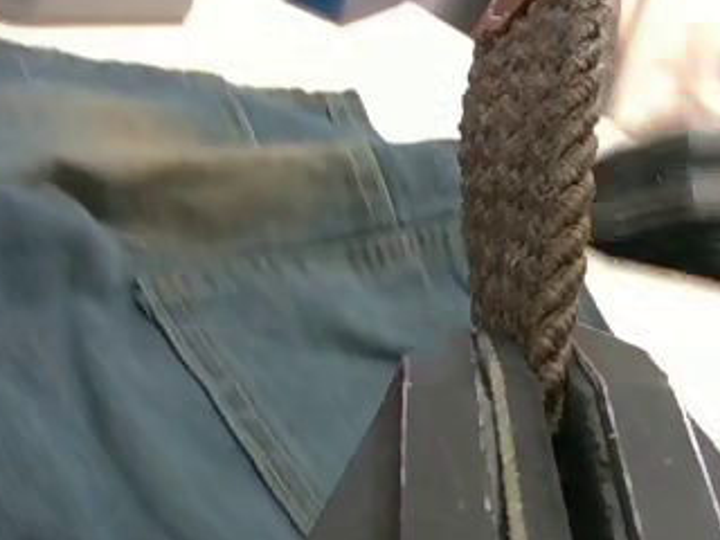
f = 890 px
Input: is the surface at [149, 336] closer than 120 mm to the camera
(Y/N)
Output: N
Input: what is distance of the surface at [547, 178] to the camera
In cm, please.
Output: 7.7 cm
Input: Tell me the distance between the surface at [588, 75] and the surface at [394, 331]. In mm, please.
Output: 229 mm
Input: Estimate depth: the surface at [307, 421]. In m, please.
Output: 0.253 m
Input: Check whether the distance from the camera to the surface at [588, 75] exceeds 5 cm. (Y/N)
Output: Y
